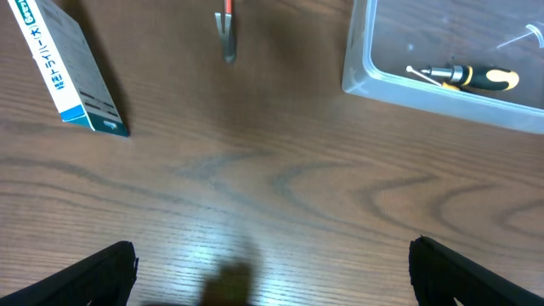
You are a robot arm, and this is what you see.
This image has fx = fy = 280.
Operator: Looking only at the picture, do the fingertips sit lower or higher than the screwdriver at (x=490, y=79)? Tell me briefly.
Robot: In the picture, the fingertips appear lower than the screwdriver at (x=490, y=79).
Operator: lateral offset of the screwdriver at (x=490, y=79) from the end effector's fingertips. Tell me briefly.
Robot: From here, 28 cm to the right.
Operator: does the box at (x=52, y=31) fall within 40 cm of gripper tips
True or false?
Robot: true
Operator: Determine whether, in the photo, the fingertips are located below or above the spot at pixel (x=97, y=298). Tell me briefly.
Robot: The fingertips appear above the spot at pixel (x=97, y=298) in the photo.
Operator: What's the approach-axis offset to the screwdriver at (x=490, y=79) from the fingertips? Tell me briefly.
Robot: 29 cm or so.
